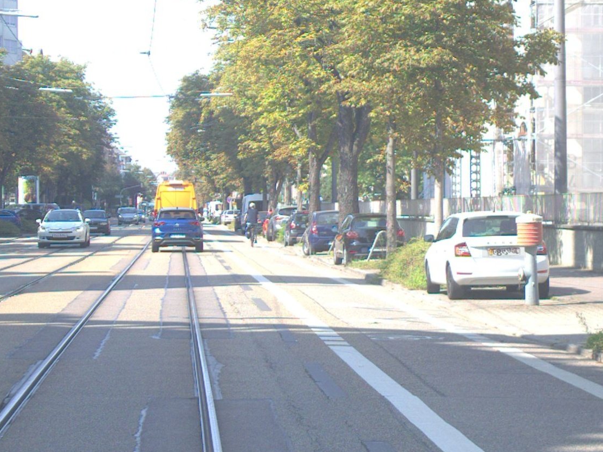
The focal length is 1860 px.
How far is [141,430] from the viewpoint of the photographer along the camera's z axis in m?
12.5

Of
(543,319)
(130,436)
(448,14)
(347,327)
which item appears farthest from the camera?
(448,14)

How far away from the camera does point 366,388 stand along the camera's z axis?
1543 centimetres

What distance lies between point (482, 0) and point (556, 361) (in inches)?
723

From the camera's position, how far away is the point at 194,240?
63.2m

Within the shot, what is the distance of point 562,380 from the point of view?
16545 millimetres

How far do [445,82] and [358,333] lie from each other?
72.6 ft

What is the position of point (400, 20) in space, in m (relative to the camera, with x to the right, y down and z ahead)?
(1.94, -4.03, 36.73)

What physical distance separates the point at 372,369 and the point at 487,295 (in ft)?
48.7

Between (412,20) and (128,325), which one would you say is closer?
(128,325)

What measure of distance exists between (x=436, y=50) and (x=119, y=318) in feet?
45.9

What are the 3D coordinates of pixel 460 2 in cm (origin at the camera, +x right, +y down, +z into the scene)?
(307, -429, 3595)

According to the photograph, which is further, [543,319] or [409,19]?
[409,19]

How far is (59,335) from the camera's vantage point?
824 inches

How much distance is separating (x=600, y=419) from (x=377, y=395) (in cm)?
195

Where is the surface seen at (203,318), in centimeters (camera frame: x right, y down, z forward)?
(-128, 121, 2449)

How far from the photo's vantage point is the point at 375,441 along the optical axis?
12.0 m

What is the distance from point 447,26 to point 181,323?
15.5 meters

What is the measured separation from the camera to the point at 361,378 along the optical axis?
16319mm

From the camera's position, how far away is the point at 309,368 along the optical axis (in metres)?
17.1

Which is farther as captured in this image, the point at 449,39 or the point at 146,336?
the point at 449,39

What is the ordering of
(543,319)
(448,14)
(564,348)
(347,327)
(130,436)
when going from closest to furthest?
1. (130,436)
2. (564,348)
3. (347,327)
4. (543,319)
5. (448,14)

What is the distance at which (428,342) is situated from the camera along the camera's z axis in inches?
815
